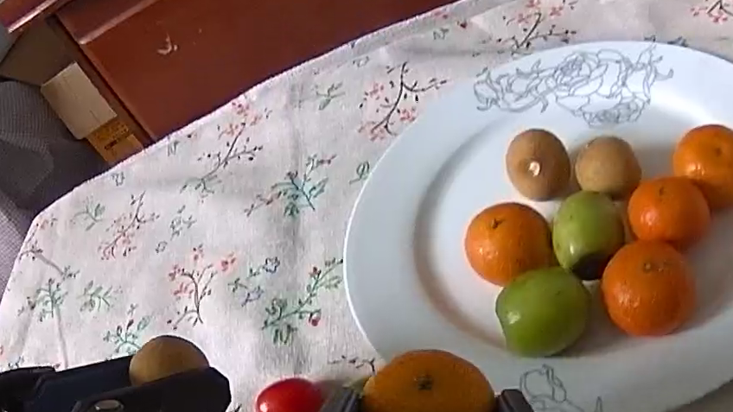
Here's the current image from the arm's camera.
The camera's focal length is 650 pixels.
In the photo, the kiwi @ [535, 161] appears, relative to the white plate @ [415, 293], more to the right.
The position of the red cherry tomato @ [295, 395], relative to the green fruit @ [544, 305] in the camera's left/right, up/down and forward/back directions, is 9 cm to the left, 4 cm down and 4 cm forward.
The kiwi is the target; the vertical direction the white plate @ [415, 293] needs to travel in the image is up.
